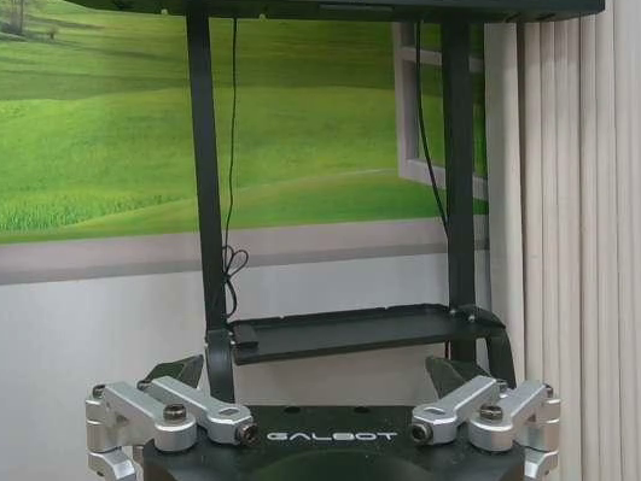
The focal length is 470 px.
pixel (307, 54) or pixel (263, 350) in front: pixel (263, 350)
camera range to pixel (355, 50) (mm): 1049
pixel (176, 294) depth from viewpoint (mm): 998
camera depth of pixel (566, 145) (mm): 1018
